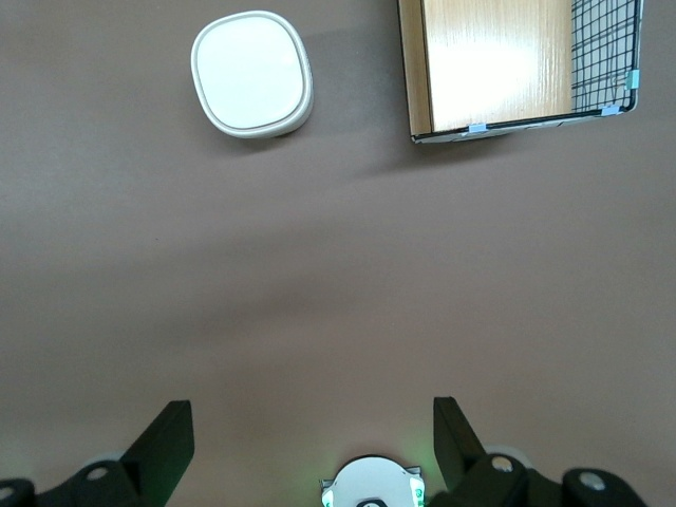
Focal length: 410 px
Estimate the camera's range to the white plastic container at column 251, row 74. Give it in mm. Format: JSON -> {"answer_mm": 460}
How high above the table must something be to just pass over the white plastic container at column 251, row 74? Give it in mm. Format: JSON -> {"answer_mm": 137}
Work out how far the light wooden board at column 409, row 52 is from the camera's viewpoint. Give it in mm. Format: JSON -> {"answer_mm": 561}
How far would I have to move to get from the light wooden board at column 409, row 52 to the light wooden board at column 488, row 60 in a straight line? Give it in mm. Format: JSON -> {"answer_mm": 165}
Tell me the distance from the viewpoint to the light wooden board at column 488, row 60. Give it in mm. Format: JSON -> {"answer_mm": 428}
